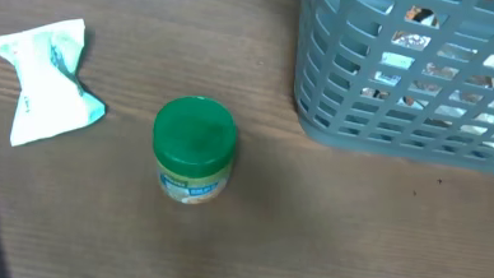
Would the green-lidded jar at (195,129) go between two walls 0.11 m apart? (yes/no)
Yes
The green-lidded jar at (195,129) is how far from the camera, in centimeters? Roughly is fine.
33 cm
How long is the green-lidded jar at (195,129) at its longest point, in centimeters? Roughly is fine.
9 cm
